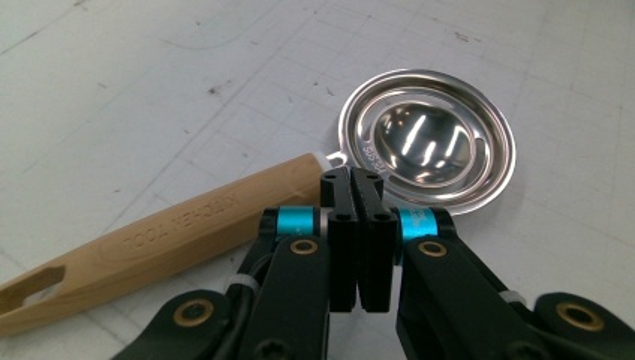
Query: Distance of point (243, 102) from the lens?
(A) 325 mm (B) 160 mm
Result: (B) 160 mm
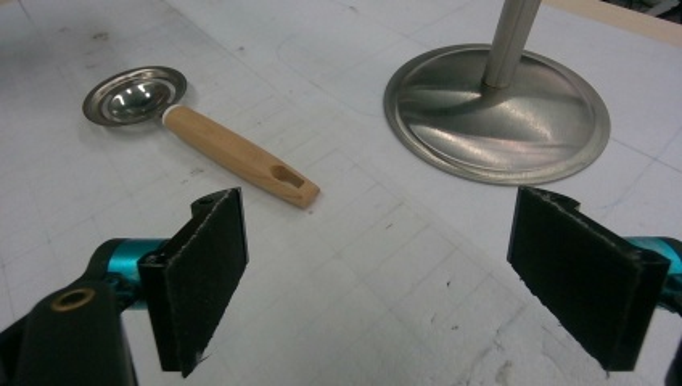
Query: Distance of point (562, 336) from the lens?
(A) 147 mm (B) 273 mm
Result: (A) 147 mm
